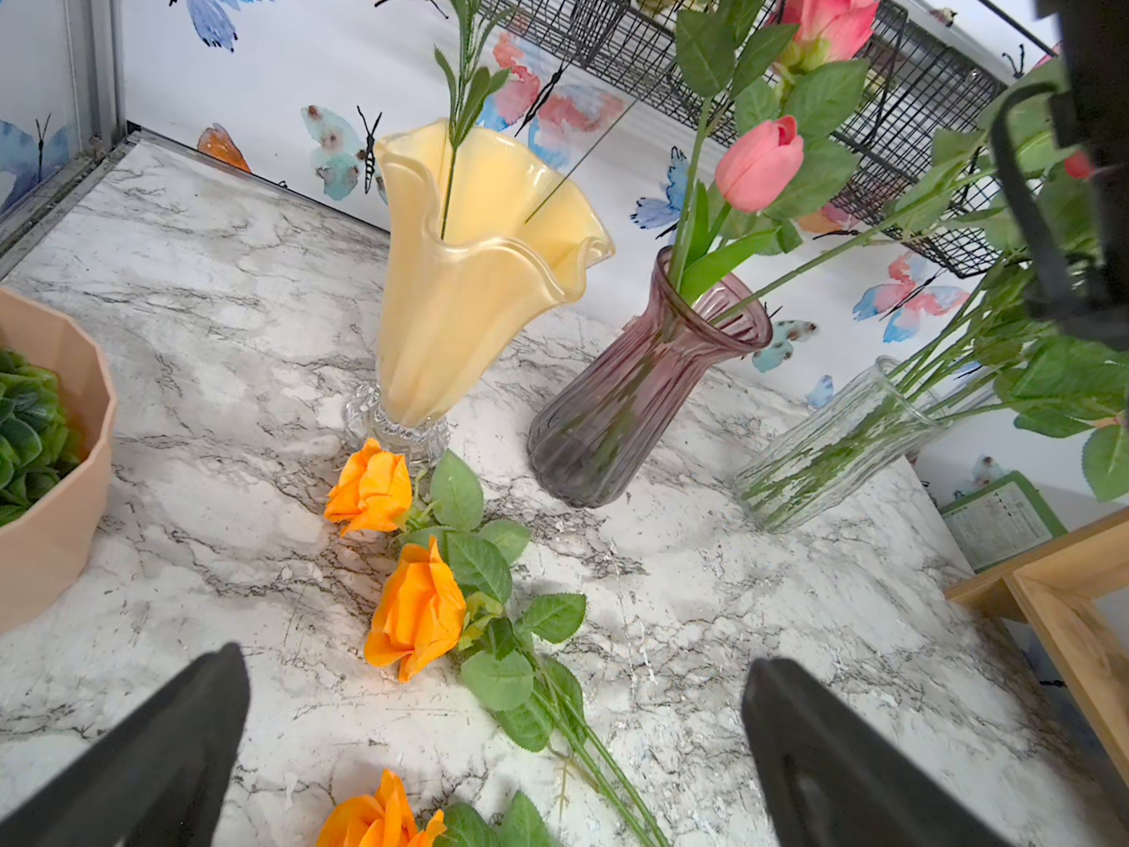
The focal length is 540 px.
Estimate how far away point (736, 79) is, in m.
0.332
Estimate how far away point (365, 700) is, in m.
0.327
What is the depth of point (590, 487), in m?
0.464
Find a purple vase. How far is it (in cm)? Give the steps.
Location: (606, 418)
Endpoints: (537, 477), (735, 277)
Span in the image = √((735 - 537)² + (477 - 277)²) = 281 px
Actual span ≈ 22.1 cm
Depth = focal length × actual span / span in the image = 540 × 22.1 / 281 = 42.5 cm
